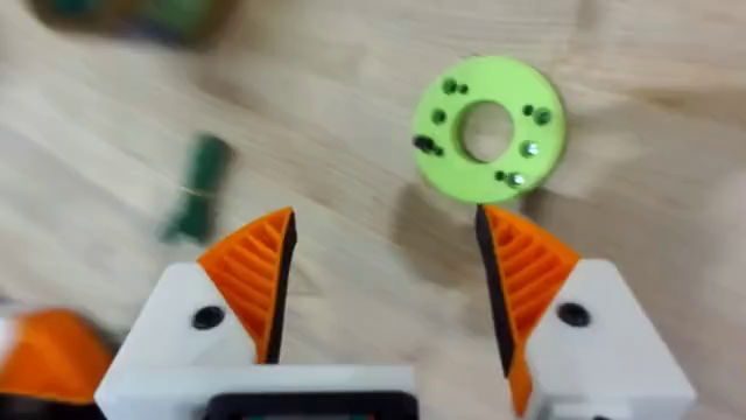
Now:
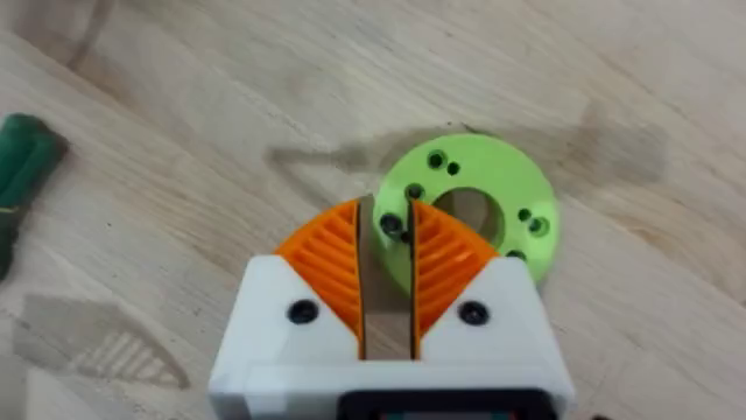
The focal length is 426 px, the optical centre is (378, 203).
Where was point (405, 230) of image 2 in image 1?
[439, 148]
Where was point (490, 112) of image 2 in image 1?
[495, 37]
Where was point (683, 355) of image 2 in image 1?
[730, 206]
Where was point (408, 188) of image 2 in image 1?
[432, 113]
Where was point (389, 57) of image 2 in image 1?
[409, 21]
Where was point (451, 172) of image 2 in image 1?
[462, 92]
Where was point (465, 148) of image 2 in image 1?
[471, 71]
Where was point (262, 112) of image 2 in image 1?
[332, 91]
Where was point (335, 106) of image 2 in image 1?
[378, 71]
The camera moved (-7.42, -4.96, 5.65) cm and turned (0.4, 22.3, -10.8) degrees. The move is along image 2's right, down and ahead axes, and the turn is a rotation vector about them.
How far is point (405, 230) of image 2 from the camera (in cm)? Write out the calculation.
Same point in image 1: (439, 148)
Lens distortion: small
Corrected for the turn = (439, 148) rotated by (-0.4, -22.3, 10.8) degrees = (281, 147)
Shift in x = 281 − 405 = -124 px
Pixels from centre = 281 − 378 = -97 px
Depth = (focal length × move right − pixels from centre × move ahead) / shift = (426 × (-7.42) − (-97) × 5.65) / (-124) = (-3160.92 − (-548.05)) / (-124) = -2612.87 / (-124) = 21.1 cm
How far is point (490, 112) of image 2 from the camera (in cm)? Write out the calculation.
Same point in image 1: (495, 37)
Lens distortion: small
Corrected for the turn = (495, 37) rotated by (-0.4, -22.3, 10.8) degrees = (354, 56)
Shift in x = 354 − 490 = -136 px
Pixels from centre = 354 − 378 = -24 px
Depth = (focal length × move right − pixels from centre × move ahead) / shift = (426 × (-7.42) − (-24) × 5.65) / (-136) = (-3160.92 − (-135.6)) / (-136) = -3025.32 / (-136) = 22.2 cm
